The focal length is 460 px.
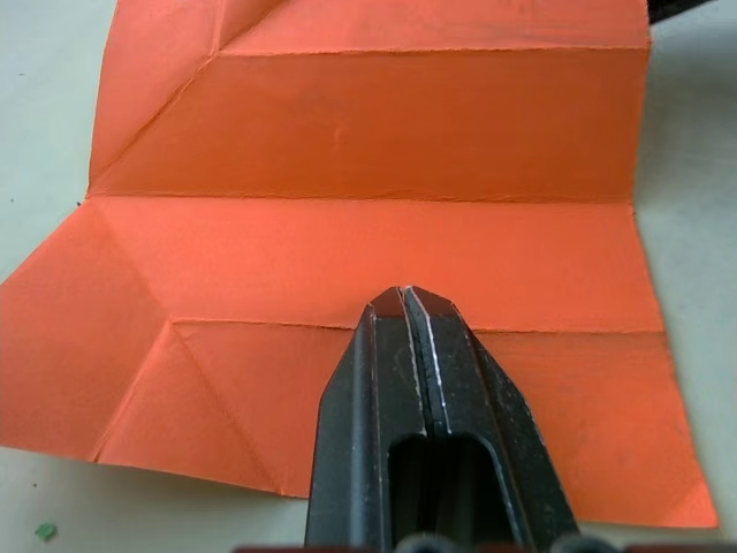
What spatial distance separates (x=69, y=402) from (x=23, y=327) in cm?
2.2

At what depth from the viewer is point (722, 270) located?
106mm

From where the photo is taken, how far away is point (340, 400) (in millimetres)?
65

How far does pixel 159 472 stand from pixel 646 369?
102 mm

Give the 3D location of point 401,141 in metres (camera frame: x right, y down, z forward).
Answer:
(0.009, -0.035, 0.117)

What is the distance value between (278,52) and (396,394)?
95 millimetres

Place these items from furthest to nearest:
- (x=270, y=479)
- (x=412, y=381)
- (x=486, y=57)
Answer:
(x=486, y=57)
(x=270, y=479)
(x=412, y=381)

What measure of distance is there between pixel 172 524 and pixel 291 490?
2.4 cm

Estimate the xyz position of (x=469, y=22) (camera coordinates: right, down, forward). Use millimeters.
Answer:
(25, -62, 110)

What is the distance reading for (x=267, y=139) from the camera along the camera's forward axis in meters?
0.120

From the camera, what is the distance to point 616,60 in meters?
0.105

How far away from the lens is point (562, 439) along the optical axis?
0.283ft

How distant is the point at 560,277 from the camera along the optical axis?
0.106 m

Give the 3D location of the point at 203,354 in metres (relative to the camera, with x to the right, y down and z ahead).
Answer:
(-0.037, 0.018, 0.101)

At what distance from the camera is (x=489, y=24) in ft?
0.358

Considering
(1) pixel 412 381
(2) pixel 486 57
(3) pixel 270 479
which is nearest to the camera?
(1) pixel 412 381

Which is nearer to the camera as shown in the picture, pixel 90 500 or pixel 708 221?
pixel 90 500

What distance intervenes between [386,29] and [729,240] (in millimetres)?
100

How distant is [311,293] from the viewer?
108 millimetres

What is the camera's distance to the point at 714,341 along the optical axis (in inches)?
3.80

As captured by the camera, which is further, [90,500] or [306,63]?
[306,63]

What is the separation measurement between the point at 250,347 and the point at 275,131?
0.186 ft

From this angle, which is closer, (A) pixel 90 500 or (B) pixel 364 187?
(A) pixel 90 500
